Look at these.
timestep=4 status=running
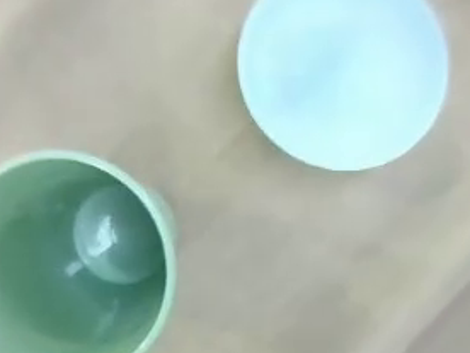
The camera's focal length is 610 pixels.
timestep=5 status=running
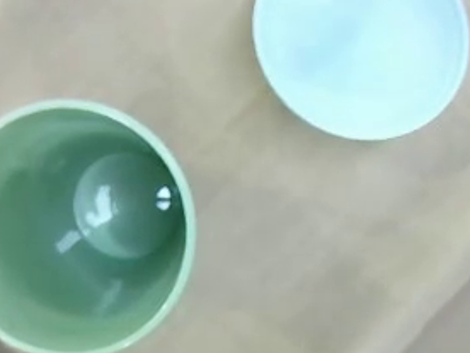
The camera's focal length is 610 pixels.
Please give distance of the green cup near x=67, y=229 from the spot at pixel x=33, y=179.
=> ~7 centimeters
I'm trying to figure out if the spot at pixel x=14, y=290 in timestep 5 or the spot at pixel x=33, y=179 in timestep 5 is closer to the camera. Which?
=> the spot at pixel x=14, y=290 in timestep 5
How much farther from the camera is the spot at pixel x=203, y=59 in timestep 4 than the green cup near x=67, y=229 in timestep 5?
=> 5 centimeters
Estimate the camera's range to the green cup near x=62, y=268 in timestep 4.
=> ~33 centimeters
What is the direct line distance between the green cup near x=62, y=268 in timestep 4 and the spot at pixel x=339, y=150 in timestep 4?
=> ~16 centimeters
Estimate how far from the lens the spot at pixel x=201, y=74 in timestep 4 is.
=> ~37 centimeters
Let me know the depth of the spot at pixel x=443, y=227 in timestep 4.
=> ~37 centimeters
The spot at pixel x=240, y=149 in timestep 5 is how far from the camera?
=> ~35 centimeters
